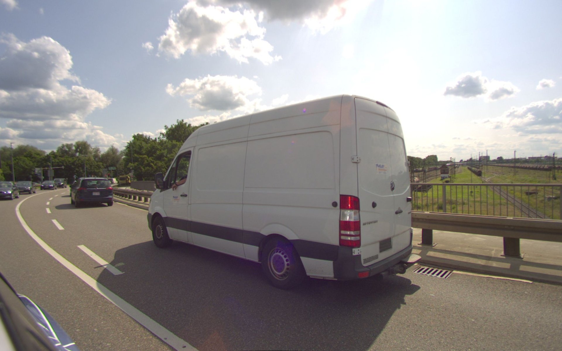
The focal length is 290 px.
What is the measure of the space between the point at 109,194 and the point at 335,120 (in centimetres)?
1618

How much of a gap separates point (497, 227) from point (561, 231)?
0.76 metres

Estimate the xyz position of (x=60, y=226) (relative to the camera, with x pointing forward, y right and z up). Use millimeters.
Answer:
(9875, -7307, -1705)

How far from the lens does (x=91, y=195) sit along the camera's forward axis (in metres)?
15.2

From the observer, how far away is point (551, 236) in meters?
4.35

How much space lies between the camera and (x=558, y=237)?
14.1ft

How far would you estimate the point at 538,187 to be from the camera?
6.59 meters

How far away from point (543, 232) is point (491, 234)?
25.6 inches

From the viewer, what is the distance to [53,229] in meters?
9.33

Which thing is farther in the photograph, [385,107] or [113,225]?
[113,225]

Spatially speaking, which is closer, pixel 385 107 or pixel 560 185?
pixel 385 107

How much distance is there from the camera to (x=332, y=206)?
3.37 metres

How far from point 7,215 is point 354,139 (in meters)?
16.7

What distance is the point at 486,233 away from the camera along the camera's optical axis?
4849mm

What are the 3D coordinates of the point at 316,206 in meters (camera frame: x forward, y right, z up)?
(3.49, 0.48, -0.37)

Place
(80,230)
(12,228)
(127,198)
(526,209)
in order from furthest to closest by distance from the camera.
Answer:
(127,198)
(12,228)
(80,230)
(526,209)

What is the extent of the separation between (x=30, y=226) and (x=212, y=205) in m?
8.92

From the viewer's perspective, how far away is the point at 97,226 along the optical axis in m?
9.60

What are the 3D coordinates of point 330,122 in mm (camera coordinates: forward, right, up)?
(3519, 650, 610)

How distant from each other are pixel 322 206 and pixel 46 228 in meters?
9.97

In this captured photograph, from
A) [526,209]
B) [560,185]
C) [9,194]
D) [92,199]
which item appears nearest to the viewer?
[560,185]

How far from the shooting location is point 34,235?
27.3ft
